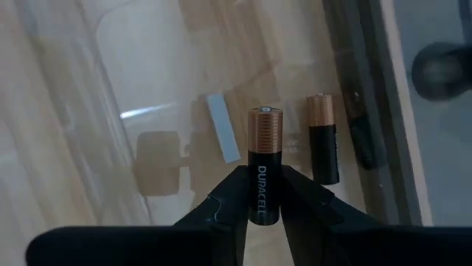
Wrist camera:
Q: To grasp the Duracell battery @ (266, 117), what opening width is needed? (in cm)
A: 1.3 cm
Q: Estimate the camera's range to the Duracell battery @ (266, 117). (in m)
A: 0.093 m
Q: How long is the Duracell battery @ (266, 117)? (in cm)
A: 4.7 cm
